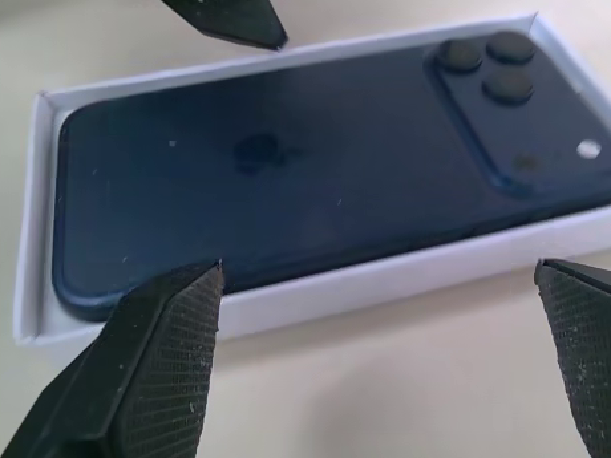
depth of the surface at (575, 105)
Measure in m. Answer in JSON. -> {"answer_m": 0.168}
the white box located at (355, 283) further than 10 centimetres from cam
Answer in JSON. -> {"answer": true}
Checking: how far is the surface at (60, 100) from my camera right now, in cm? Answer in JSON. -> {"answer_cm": 18.5}
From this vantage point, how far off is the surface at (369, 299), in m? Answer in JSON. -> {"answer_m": 0.145}
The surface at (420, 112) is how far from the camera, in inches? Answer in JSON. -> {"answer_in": 6.7}
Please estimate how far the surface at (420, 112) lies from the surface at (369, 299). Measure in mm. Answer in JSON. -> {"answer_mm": 66}
